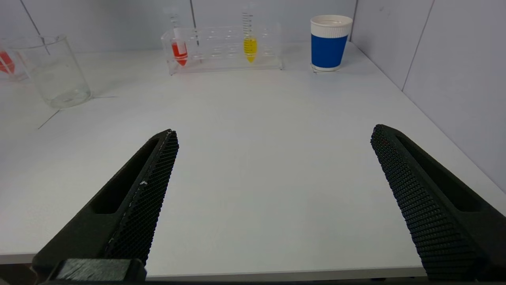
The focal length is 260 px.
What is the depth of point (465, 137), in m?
0.312
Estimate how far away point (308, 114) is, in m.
0.396
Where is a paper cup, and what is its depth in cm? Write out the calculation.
Pixel: (331, 26)
Edges: (311, 43), (345, 43)
Apparent size = 345 - 311 = 34 px
Actual size ≈ 6.4 cm
Depth = focal length * actual size / apparent size = 260 * 6.4 / 34 = 48.9 cm
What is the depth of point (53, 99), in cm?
43.1
